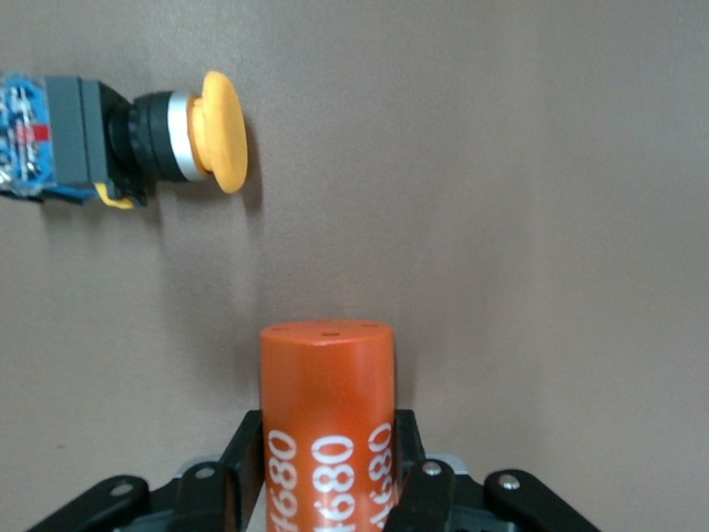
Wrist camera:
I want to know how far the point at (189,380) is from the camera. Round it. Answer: ~16 cm.
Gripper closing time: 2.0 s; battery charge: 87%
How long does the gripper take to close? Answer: The gripper takes 2.0 seconds to close.
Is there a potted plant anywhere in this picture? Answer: No, there isn't.
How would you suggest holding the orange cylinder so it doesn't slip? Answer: Grip it evenly around its sides.
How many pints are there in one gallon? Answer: Eight pints.
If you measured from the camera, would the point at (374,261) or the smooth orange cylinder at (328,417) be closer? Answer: The smooth orange cylinder at (328,417).
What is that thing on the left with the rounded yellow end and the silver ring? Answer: It looks like a mushroom-head push button switch.
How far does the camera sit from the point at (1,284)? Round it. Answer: ~15 cm.
